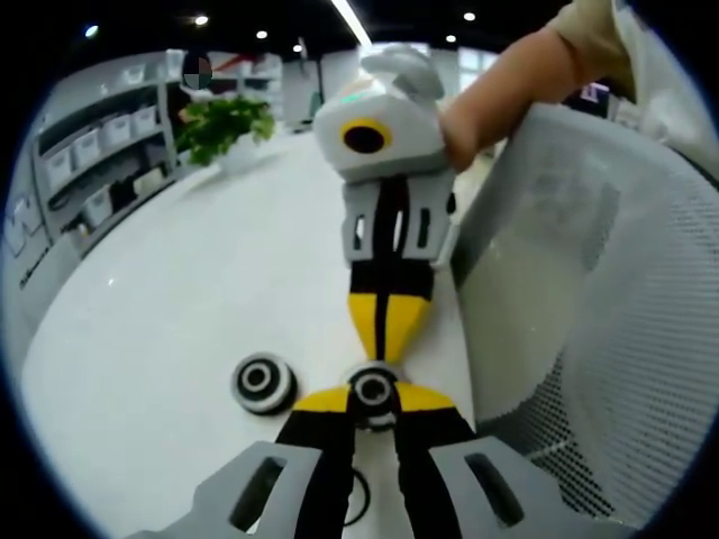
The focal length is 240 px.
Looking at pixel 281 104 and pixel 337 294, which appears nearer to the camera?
pixel 337 294

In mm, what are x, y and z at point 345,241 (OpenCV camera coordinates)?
(-16, -23, 165)

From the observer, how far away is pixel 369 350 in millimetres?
145

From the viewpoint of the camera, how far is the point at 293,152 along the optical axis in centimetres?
81.7

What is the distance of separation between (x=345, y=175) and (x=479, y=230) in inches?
6.25

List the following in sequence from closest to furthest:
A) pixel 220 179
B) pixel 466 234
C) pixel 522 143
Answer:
pixel 522 143
pixel 466 234
pixel 220 179

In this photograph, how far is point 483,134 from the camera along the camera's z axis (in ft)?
0.597

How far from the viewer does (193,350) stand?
162mm

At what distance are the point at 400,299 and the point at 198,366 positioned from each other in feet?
0.564

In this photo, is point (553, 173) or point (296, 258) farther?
point (296, 258)

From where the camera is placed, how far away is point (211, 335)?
0.177 metres

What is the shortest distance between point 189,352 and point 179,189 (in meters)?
0.946

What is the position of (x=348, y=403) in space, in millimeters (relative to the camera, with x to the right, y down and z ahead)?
(-8, 55, 91)

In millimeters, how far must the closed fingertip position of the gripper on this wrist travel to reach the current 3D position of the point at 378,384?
12

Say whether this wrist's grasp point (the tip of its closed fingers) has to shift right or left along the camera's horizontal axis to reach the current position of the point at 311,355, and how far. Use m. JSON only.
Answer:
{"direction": "left", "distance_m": 0.044}

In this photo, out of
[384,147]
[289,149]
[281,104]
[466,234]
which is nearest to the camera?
[384,147]

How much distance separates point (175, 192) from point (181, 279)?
2.504 ft

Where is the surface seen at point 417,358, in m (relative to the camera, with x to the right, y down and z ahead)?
(0.034, 0.058, 0.157)

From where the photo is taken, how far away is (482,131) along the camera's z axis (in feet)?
0.590

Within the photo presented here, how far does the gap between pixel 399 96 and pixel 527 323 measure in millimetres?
182

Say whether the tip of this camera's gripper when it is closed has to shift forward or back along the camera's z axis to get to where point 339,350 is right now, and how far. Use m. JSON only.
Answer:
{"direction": "forward", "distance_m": 0.050}

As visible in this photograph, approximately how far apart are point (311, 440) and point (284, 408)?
0.078 metres

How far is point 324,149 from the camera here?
0.129 meters

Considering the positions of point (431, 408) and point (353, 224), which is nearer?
point (431, 408)

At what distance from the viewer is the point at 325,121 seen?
0.359 ft

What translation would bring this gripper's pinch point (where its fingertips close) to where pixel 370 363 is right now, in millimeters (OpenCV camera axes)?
(-2, -5, 23)

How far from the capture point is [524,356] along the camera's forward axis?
15.0 centimetres
